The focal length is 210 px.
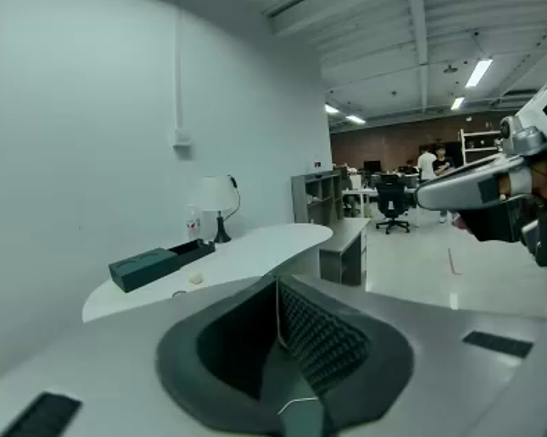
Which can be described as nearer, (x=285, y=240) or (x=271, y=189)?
(x=285, y=240)

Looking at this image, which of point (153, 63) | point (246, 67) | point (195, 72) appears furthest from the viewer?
point (246, 67)

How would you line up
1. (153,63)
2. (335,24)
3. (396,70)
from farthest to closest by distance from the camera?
(396,70), (335,24), (153,63)

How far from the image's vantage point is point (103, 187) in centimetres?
74.6

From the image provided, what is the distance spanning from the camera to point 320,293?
0.091m

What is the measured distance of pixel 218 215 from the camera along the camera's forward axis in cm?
113.1

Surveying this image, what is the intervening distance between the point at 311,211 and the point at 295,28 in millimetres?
1668

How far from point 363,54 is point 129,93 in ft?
9.362

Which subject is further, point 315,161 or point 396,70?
point 396,70

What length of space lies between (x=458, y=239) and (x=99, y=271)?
4.329 meters

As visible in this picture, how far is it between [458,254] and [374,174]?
2.991 m

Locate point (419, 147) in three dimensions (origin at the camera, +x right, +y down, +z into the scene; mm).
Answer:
(3859, -1716, 4606)

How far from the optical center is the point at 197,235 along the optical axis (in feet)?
3.539

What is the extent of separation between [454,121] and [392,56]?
358.3cm

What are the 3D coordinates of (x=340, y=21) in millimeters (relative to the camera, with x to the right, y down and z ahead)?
(703, -1963, 1489)

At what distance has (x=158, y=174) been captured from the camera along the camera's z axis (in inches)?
36.71

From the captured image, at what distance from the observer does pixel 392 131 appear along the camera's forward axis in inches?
187.96

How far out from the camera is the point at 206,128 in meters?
1.100

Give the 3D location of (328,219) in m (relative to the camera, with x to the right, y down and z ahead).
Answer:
(0.582, 0.023, 2.210)

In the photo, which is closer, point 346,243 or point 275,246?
point 275,246

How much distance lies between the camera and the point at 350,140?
5.098m

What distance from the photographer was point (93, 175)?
0.706 metres

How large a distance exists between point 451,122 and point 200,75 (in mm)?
6114
